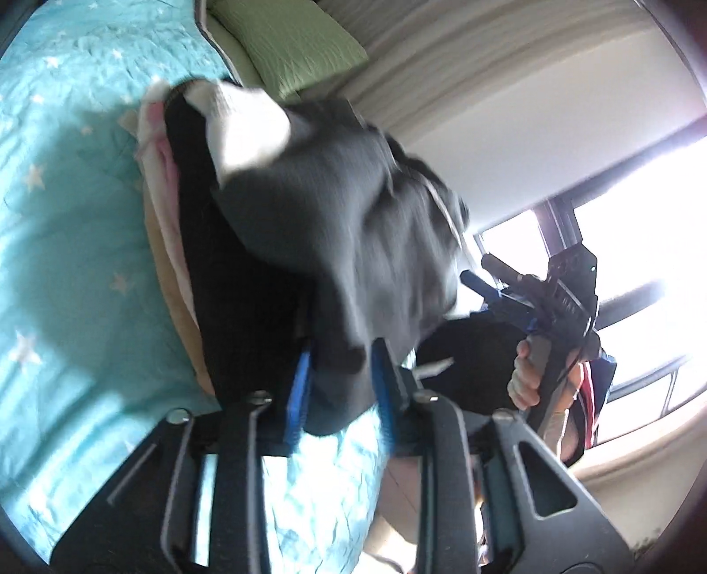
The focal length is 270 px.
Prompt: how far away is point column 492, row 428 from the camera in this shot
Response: 63 mm.

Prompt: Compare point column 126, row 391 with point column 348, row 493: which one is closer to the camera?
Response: Point column 126, row 391.

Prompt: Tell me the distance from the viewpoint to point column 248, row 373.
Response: 144 mm.

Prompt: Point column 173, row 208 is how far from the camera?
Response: 188 mm.

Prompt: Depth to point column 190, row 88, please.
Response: 145 mm.

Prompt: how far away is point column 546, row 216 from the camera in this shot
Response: 741 mm.

